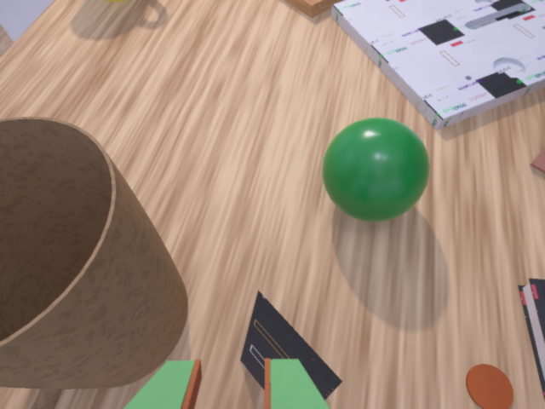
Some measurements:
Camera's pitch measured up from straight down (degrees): 31°
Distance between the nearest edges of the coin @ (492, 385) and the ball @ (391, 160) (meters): 0.092 m
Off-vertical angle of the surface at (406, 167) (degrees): 53°
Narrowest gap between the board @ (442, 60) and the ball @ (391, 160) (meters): 0.059 m
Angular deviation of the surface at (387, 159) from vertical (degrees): 66°
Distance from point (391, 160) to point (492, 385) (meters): 0.133 m
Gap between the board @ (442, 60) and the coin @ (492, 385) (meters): 0.174 m
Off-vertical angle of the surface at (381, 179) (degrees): 43°
